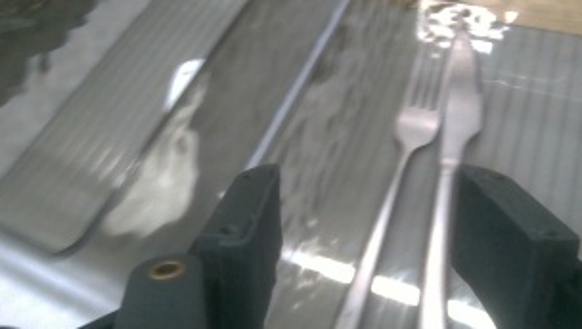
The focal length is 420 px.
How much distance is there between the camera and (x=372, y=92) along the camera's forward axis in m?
0.252

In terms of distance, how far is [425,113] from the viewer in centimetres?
23.7

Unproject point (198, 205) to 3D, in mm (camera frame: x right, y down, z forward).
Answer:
(-45, 20, 210)

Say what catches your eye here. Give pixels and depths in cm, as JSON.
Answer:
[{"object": "metal fork", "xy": [410, 131], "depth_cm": 23.3}]

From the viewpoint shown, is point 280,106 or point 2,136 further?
point 2,136

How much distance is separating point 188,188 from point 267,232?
11.9 centimetres

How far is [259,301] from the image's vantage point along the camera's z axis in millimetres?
79

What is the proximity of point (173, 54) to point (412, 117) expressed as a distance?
0.175m

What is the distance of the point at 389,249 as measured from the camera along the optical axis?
20.3cm

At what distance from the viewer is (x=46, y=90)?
1.009 feet

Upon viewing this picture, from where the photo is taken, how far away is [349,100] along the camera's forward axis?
220 millimetres

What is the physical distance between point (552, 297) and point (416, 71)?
0.208 m

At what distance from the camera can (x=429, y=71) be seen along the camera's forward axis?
0.825 ft

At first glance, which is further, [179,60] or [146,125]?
[179,60]

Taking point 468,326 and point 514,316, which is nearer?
point 514,316

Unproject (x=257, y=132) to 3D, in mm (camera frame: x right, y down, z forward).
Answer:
(-18, -18, 241)

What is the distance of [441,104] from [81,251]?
194 mm

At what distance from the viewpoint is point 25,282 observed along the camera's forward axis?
23.9 cm
